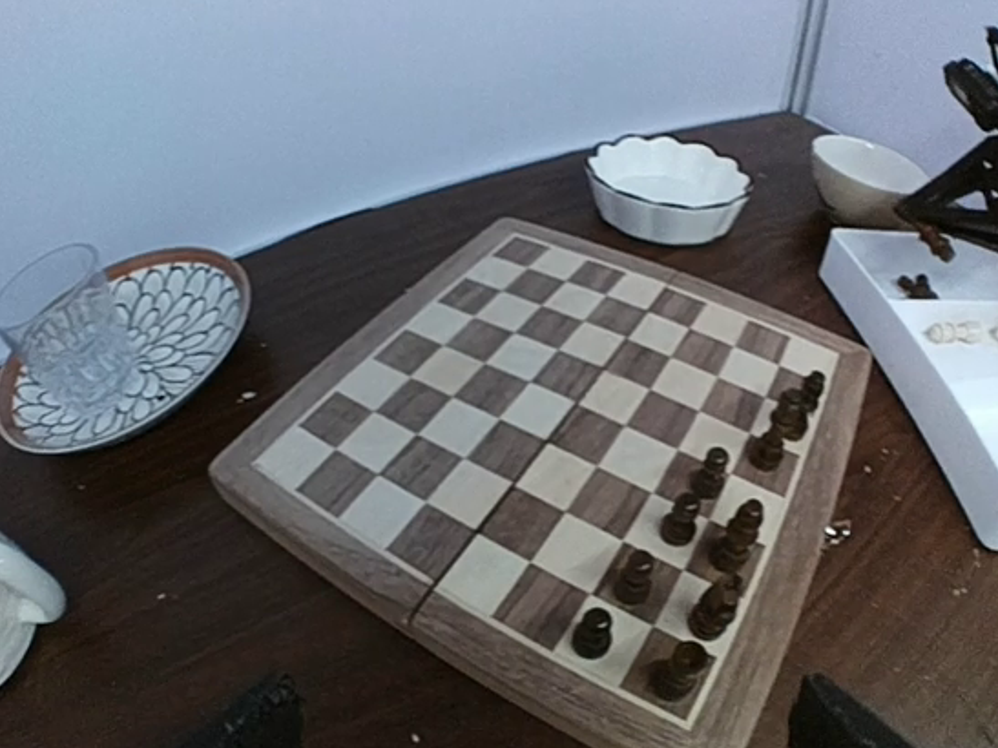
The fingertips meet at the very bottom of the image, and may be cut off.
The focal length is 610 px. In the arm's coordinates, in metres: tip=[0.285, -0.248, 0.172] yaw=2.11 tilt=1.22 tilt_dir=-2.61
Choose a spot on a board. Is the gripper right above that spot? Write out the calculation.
Board: pixel (471, 466)
Spot straight below the gripper: below the image
Error right in the image ≈ -0.036 m
Error up in the image ≈ 0.158 m
Image right, in the arm's axes = (cos(yaw), sin(yaw)) = (cos(2.11), sin(2.11)) = (-0.513, 0.858)
Image up, in the arm's axes = (-sin(yaw), cos(yaw)) = (-0.858, -0.513)
Move = error right · image right + error up · image up = -0.036 · (-0.513, 0.858) + 0.158 · (-0.858, -0.513) = (-0.117, -0.112) m
New position = tip + move = (0.285, -0.248) + (-0.117, -0.112) = (0.168, -0.360) m
Length of the move = √((-0.117)² + (-0.112)²) = 0.162 m
Lined up (within 0.02 m)? 0.162 ≥ 0.02, so no
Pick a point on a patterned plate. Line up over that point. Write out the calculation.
Patterned plate: pixel (183, 298)
Spot straight below the gripper: below the image
Error right in the image ≈ -0.279 m
Error up in the image ≈ 0.315 m
Image right, in the arm's axes = (cos(yaw), sin(yaw)) = (cos(2.11), sin(2.11)) = (-0.513, 0.858)
Image up, in the arm's axes = (-sin(yaw), cos(yaw)) = (-0.858, -0.513)
Move = error right · image right + error up · image up = -0.279 · (-0.513, 0.858) + 0.315 · (-0.858, -0.513) = (-0.127, -0.401) m
New position = tip + move = (0.285, -0.248) + (-0.127, -0.401) = (0.158, -0.649) m
Length of the move = √((-0.127)² + (-0.401)²) = 0.421 m
Lined up before the move (within 0.02 m)? 0.421 ≥ 0.02, so no
